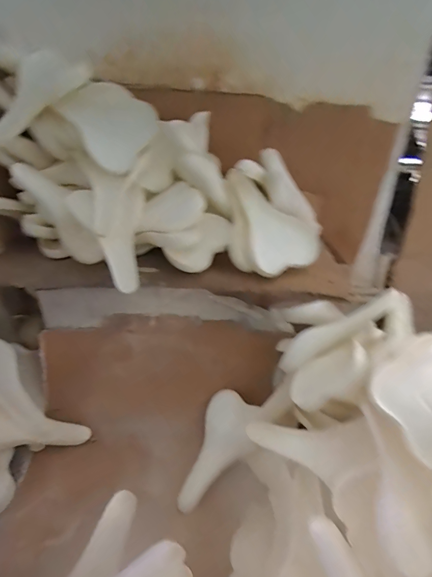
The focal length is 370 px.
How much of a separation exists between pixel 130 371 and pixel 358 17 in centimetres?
102.1

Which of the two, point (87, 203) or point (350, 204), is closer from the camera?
point (87, 203)

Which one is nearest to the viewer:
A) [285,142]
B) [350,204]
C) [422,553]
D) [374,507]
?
[422,553]

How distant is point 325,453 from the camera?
589 mm

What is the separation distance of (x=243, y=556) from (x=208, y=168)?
0.75 m

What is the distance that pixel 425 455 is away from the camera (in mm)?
499

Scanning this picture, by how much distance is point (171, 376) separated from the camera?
0.92 meters

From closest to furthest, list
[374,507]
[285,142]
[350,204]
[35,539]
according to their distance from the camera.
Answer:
1. [374,507]
2. [35,539]
3. [285,142]
4. [350,204]

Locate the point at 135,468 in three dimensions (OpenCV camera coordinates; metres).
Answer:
(-0.180, 0.401, 0.822)

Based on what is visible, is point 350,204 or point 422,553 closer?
point 422,553

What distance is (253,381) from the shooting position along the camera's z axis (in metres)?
0.89

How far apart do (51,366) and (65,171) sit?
46.7 centimetres

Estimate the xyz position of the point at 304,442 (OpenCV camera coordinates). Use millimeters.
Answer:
(149, 258, 621)

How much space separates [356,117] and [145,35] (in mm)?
588

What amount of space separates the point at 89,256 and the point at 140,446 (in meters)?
0.47

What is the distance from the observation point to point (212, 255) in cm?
78.4

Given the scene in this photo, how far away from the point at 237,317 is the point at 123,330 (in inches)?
10.79

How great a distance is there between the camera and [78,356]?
2.935ft

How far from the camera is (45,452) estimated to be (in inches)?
32.84

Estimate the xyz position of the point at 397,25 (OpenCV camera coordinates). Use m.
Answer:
(0.443, -0.642, 0.903)

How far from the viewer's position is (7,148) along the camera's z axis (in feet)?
2.75

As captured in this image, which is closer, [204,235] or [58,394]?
[204,235]

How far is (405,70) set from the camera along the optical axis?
0.97m
